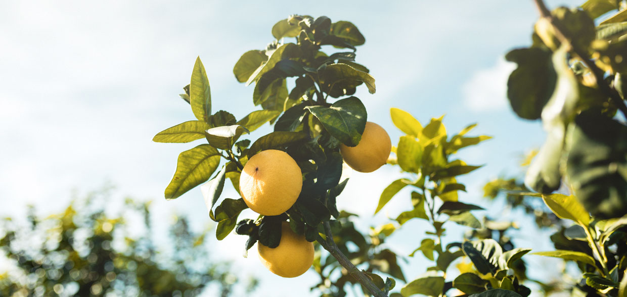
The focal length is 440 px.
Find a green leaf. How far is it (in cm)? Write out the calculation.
Pixel: (530, 81)
Edge pixels: (527, 118), (533, 47)
Span in the image = sqrt((533 - 527)**2 + (118 - 47)**2) = 71 px
True span ~ 7.5 cm
Depth = focal length * true span / span in the image = 440 * 7.5 / 71 = 46.5 cm
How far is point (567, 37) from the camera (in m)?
0.446
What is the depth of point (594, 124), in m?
0.438
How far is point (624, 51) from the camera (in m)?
0.465
